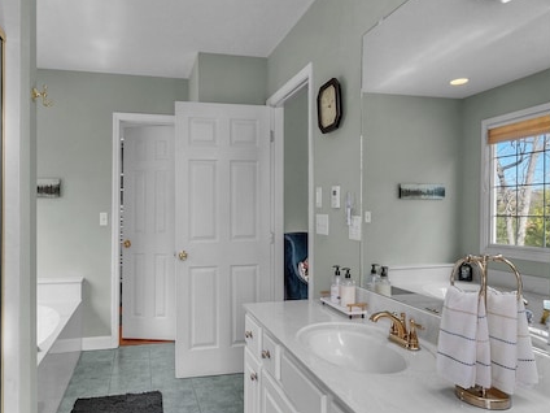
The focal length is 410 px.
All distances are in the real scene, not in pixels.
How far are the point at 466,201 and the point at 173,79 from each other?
3139mm

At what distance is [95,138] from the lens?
3.67 meters

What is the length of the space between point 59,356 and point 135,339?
5.17 ft

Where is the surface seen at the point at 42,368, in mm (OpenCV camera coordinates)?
(-1207, 836, 1975)

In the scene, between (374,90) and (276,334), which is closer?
(276,334)

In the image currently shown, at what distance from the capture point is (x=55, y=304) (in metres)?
3.26

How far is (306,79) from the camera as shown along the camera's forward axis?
2683 mm

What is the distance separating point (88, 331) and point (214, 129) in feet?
7.03

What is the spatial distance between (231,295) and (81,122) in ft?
6.76

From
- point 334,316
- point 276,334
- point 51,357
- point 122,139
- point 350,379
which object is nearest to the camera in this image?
point 350,379

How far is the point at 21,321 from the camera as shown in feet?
5.22

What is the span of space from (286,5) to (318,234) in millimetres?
1387

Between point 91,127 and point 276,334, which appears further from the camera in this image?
point 91,127

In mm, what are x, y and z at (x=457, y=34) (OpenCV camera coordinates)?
(601, -568, 1518)

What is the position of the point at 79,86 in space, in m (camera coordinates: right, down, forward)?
(-1.75, -1.06, 3.65)

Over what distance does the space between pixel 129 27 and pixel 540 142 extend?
258 centimetres

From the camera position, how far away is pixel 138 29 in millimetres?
2870

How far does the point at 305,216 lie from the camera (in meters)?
3.86

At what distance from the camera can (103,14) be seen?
2.65 metres

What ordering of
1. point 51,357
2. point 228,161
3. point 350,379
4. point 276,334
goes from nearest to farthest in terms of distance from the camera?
point 350,379 → point 276,334 → point 51,357 → point 228,161

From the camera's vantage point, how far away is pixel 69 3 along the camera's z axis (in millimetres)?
2496

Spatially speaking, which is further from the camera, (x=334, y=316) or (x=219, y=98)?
(x=219, y=98)

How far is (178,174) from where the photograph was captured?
3.06 meters
